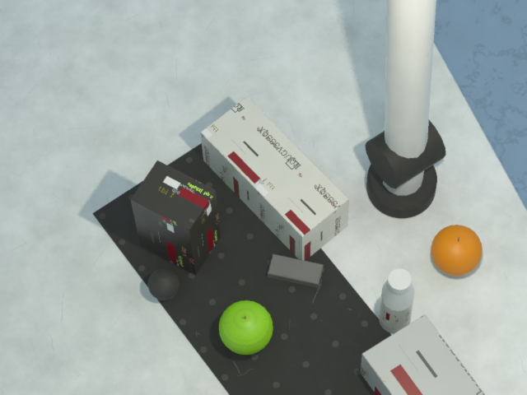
Judging by eye, the box at (176,217) is 2.28 meters from the camera.
A straight line from the box at (176,217) to the bottle at (396,301) would be 0.31 meters long.
A string stretched from pixel (173,307) to the block at (295,271) would measure 0.17 meters.
